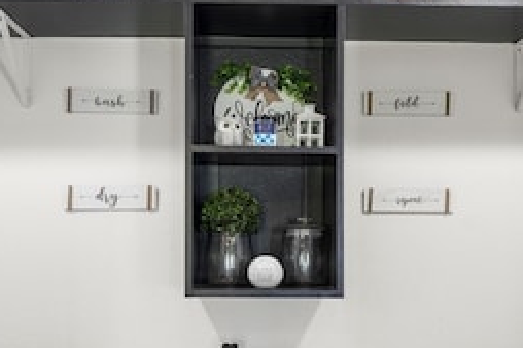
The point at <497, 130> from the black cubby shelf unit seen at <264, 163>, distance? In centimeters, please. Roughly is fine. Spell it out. Seventy-nine centimetres
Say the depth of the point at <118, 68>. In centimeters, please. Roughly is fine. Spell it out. Two hundred fifty-eight centimetres
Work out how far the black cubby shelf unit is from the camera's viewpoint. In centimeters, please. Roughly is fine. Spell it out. Two hundred fifty-four centimetres
